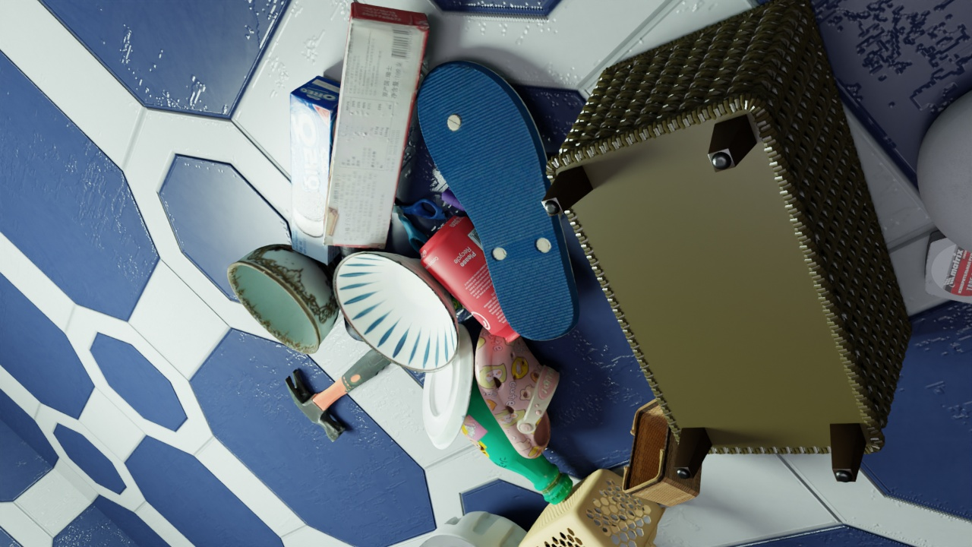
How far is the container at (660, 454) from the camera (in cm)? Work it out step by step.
Endpoints: (656, 402), (656, 503)
Physical span ≈ 11.3 cm
Span in pixels = 503 − 402 = 101 px
Focal length ≈ 700 px
Distance = focal length × physical span ÷ span in pixels = 700 × 11.3 ÷ 101 = 78.3 cm
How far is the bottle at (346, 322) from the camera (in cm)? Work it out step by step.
Endpoints: (351, 247), (351, 337)
Physical span ≈ 11.7 cm
Span in pixels = 337 − 247 = 90 px
Distance = focal length × physical span ÷ span in pixels = 700 × 11.7 ÷ 90 = 91.0 cm
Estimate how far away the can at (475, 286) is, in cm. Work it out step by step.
Endpoints: (454, 216), (506, 341)
Physical span ≈ 15.2 cm
Span in pixels = √((506 − 454)² + (341 − 216)²) = 135 px
Distance = focal length × physical span ÷ span in pixels = 700 × 15.2 ÷ 135 = 78.8 cm
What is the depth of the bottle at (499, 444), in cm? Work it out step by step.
Endpoints: (469, 403), (566, 499)
Physical span ≈ 18.2 cm
Span in pixels = √((566 − 469)² + (499 − 403)²) = 136 px
Distance = focal length × physical span ÷ span in pixels = 700 × 18.2 ÷ 136 = 93.7 cm
